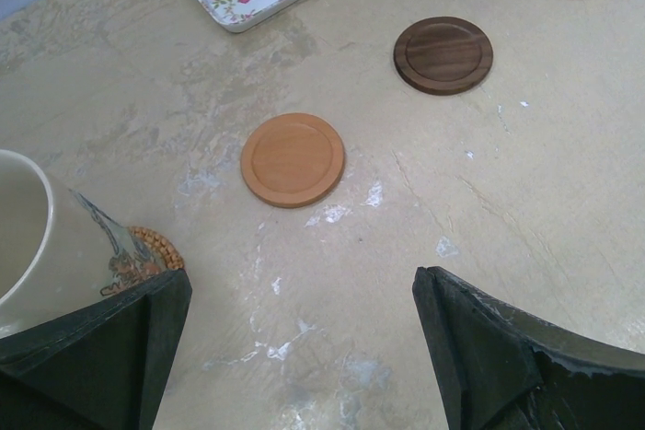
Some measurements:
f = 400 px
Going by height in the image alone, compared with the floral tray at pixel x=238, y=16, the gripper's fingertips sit lower.
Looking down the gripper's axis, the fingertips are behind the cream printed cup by 7.0 centimeters.
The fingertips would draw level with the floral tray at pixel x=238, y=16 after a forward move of 35.2 centimeters.
